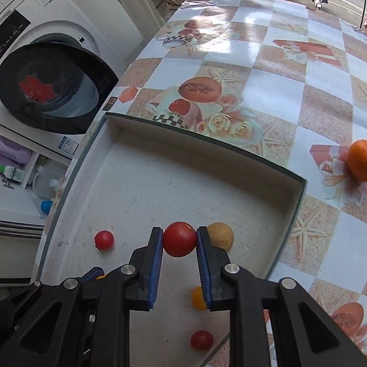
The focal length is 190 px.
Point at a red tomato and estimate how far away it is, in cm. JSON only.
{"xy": [179, 239], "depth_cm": 11.3}
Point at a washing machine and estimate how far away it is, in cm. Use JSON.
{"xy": [53, 92], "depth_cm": 43.9}
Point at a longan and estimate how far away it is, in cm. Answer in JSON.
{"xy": [221, 236], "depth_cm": 13.3}
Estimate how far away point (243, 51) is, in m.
0.196
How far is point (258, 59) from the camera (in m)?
0.186
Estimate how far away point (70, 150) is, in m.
0.832
